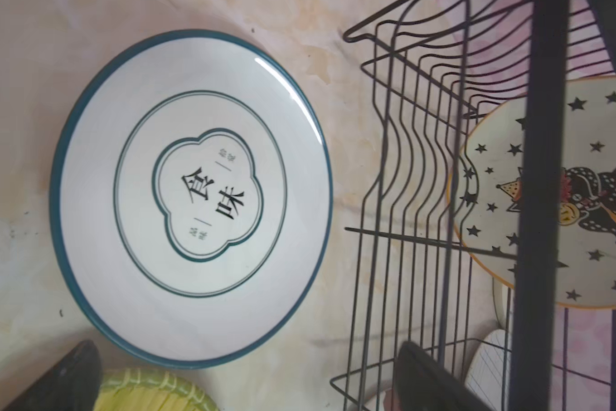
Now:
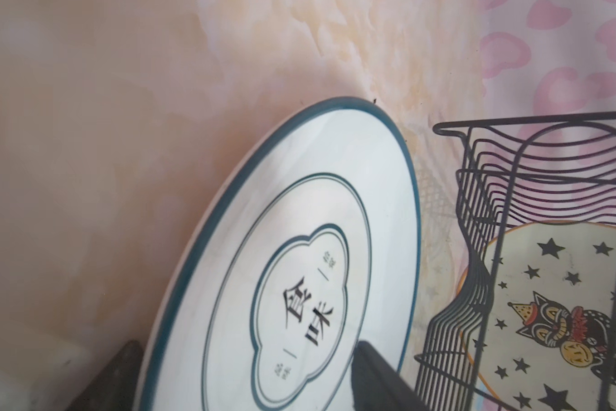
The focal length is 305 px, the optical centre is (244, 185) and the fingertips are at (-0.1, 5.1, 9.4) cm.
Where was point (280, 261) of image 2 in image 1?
[171, 156]
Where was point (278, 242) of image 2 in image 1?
[165, 142]
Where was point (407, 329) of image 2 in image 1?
[329, 207]
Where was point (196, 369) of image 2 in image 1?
[107, 217]
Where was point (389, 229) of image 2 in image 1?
[292, 135]
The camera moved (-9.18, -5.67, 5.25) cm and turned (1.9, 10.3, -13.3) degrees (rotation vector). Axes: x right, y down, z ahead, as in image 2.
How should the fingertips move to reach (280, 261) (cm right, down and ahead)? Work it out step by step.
In image 1: (171, 156)
Lens distortion: small
Without the rotation = (171, 156) rotated by (-1.9, -10.3, 13.3) degrees = (119, 141)
Disparity in x = 119 - 280 = -161 px
Pixels from centre = 119 - 244 = -125 px
Depth = (focal length · move right - pixels from centre · move ahead) / disparity = (305 · (-9.18) - (-125) · 5.25) / (-161) = (-2799.9 - (-656.25)) / (-161) = -2143.65 / (-161) = 13.3 cm
Right of the camera ≈ 1.6 cm
Down from the camera ≈ 3.1 cm
Offset = (right, down, depth) - fingertips = (1.6, 3.1, 13.3) - (-0.1, 5.1, 9.4) = (1.7, -2.0, 3.9) cm
Would the fingertips close on that exact spot? no
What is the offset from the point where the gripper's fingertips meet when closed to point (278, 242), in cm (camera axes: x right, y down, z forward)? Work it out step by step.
In image 1: (165, 142)
Lens distortion: small
Without the rotation = (165, 142) rotated by (-1.9, -10.3, 13.3) degrees = (116, 125)
Disparity in x = 116 - 278 = -162 px
Pixels from centre = 116 - 244 = -128 px
Depth = (focal length · move right - pixels from centre · move ahead) / disparity = (305 · (-9.18) - (-128) · 5.25) / (-162) = (-2799.9 - (-672)) / (-162) = -2127.9 / (-162) = 13.1 cm
Right of the camera ≈ 1.5 cm
Down from the camera ≈ 2.3 cm
Offset = (right, down, depth) - fingertips = (1.5, 2.3, 13.1) - (-0.1, 5.1, 9.4) = (1.6, -2.8, 3.7) cm
Would the fingertips close on that exact spot? no
